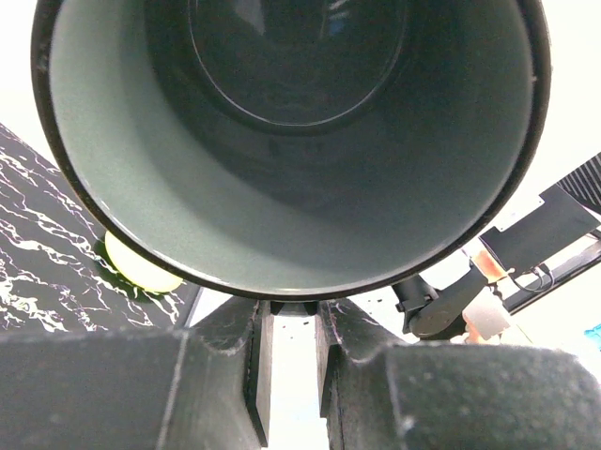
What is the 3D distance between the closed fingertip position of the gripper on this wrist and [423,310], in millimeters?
372

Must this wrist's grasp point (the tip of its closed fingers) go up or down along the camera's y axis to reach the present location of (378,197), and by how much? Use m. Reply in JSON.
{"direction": "up", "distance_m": 0.030}

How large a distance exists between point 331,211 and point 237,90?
0.057m

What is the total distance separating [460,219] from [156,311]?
581 millimetres

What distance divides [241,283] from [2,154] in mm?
641

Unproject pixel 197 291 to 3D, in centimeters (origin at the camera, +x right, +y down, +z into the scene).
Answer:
(-20.3, 12.2, 71.2)

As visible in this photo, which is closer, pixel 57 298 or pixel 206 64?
pixel 206 64

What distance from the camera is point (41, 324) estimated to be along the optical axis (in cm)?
43.1

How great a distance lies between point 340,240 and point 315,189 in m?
0.027

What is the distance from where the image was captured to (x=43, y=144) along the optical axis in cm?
63.4

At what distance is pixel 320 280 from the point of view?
0.353ft

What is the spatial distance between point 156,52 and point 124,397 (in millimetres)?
108

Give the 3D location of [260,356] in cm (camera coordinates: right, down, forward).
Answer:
(-1.0, 3.0, 8.5)

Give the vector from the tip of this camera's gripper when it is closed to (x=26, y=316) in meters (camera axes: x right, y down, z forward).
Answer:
(-0.320, 0.084, 0.275)

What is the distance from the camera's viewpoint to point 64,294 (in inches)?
18.87

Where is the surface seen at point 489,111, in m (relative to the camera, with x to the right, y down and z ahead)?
(0.046, -0.029, 0.089)

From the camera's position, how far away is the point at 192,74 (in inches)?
4.86

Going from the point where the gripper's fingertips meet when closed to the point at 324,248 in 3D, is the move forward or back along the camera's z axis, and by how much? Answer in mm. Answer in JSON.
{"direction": "back", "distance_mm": 32}

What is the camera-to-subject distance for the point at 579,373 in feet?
0.106

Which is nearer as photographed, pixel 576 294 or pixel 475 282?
pixel 475 282

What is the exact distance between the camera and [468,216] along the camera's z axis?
0.094m

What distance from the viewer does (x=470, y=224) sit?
9.4 cm

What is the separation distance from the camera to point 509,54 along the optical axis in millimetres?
75

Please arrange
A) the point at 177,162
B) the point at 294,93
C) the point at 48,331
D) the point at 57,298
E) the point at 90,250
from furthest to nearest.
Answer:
the point at 90,250, the point at 57,298, the point at 48,331, the point at 294,93, the point at 177,162

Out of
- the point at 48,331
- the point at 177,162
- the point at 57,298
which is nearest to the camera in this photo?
the point at 177,162

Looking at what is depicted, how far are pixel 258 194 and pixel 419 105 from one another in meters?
0.062

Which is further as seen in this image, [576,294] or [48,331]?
[576,294]
